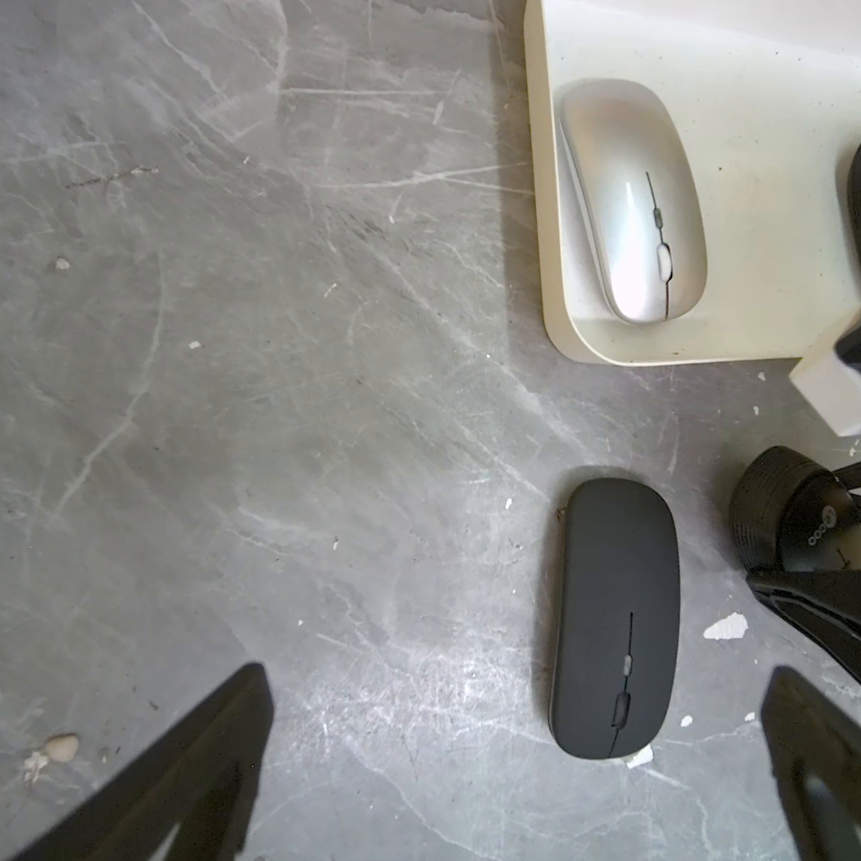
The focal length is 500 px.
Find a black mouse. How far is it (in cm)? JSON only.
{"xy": [617, 645], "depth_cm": 20.6}
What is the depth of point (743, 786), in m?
0.25
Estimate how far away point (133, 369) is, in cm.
18.6
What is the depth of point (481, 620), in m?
0.22
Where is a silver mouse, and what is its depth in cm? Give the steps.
Location: (632, 177)
Opposite edges: (606, 80), (669, 318)
Apparent size = √((669 − 606)² + (318 − 80)²) = 246 px
Physical size ≈ 10.9 cm
Depth = focal length × physical size ÷ apparent size = 500 × 10.9 ÷ 246 = 22.2 cm
